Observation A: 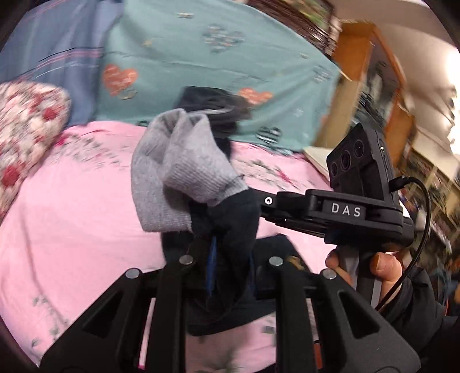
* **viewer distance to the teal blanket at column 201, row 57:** 55.2 cm
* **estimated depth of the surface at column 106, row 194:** 32.7 cm
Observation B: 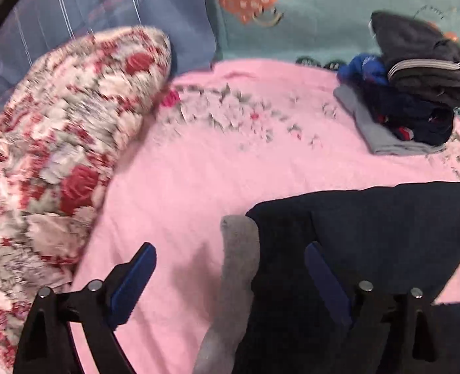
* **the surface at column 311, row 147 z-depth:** 28.2 cm
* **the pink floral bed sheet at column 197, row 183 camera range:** 26.3 cm
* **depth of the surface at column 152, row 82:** 34.3 cm
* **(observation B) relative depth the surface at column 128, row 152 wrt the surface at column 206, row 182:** 5.7 cm
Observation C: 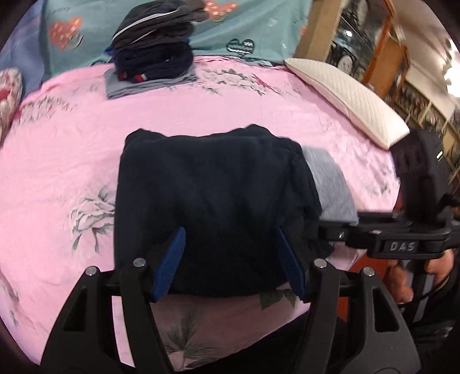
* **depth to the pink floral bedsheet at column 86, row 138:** 22.5 cm
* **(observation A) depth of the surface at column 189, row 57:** 53.5 cm
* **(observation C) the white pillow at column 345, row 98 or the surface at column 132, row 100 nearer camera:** The surface at column 132, row 100
